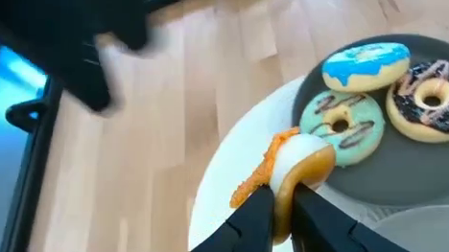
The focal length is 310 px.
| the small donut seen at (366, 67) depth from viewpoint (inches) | 11.1 |
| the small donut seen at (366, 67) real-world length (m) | 0.077 |
